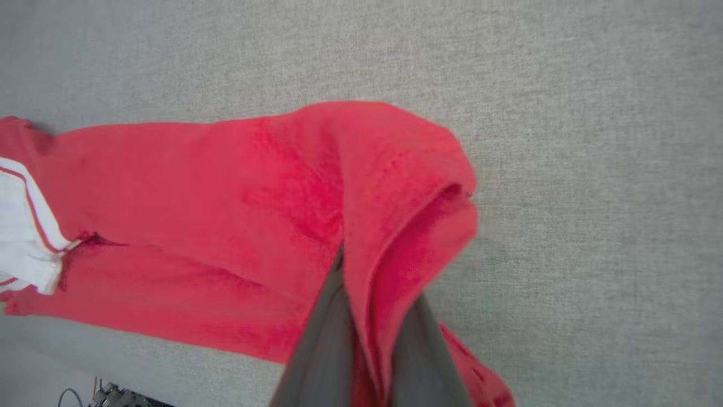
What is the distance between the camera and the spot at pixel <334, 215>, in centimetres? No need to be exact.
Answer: Roughly 14 centimetres.
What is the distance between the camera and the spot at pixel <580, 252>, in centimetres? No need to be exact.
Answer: Roughly 12 centimetres.
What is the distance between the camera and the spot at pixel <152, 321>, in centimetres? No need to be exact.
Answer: Roughly 20 centimetres.
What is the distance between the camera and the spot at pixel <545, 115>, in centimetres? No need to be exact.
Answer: Roughly 12 centimetres.
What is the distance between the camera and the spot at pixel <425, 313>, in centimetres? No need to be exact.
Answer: Roughly 7 centimetres.
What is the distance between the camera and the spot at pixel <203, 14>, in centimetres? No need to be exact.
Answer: Roughly 18 centimetres.
